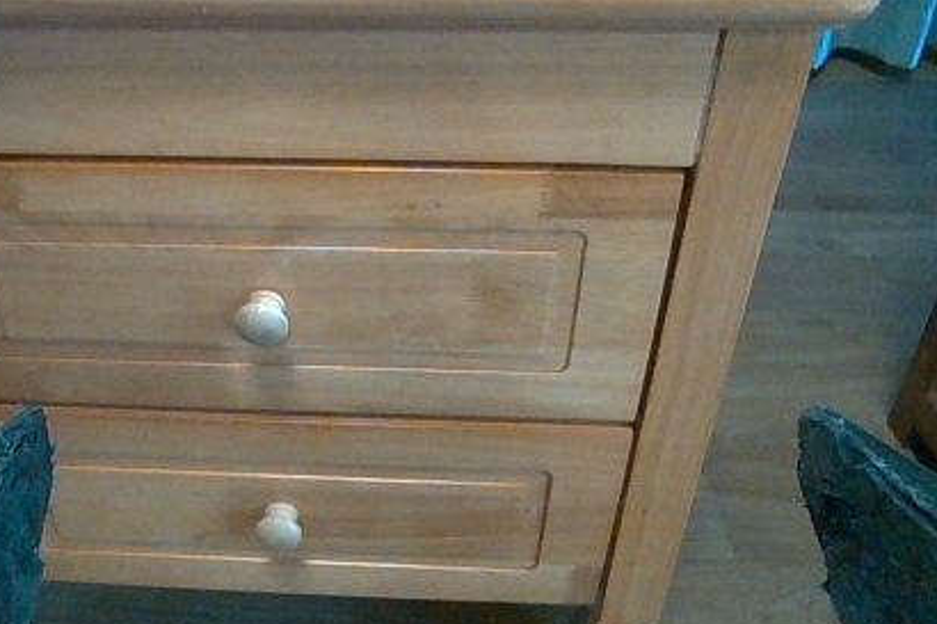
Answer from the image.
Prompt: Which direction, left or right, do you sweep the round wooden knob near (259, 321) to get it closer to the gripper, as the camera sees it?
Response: right

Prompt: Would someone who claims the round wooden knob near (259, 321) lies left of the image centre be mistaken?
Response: no

